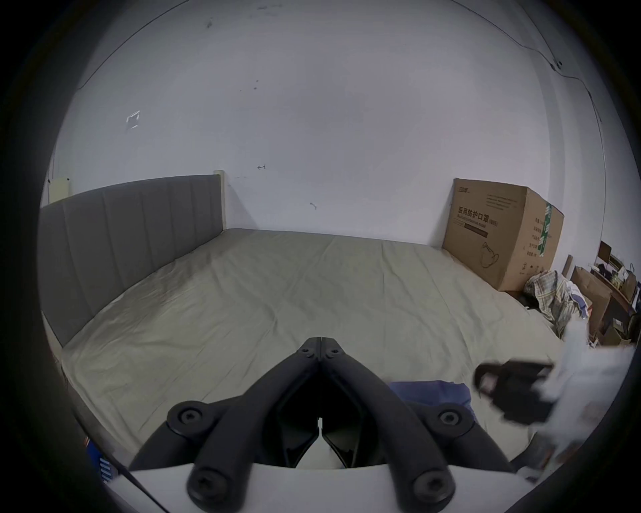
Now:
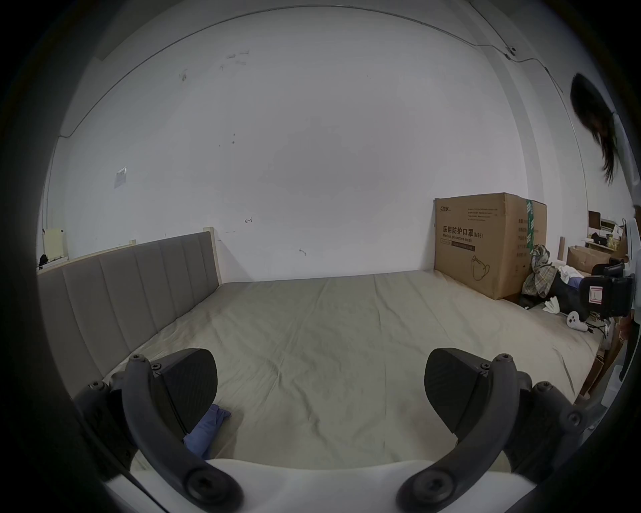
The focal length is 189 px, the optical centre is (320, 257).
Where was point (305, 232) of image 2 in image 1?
[319, 185]
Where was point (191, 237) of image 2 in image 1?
[200, 178]
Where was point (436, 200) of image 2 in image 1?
[456, 180]
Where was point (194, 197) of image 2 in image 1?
[208, 139]
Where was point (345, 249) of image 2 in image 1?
[357, 209]
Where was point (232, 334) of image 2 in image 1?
[231, 276]
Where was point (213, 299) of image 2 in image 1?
[216, 242]
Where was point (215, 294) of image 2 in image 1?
[218, 238]
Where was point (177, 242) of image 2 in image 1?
[186, 181]
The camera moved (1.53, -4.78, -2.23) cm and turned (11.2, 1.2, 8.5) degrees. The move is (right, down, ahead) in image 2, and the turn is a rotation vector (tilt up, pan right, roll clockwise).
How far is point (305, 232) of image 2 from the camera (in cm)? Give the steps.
Same point in image 1: (319, 185)
Lens distortion: small
With the camera's turn undone = (319, 185) rotated by (-11.2, -1.2, -8.5) degrees = (308, 226)
Shift in y = 226 − 232 = -6 px, too small to triangulate
Estimated depth ≈ 115.7 cm
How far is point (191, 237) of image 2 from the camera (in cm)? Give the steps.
Same point in image 1: (200, 178)
Lens distortion: too large to triangulate
Estimated depth ≈ 86.9 cm
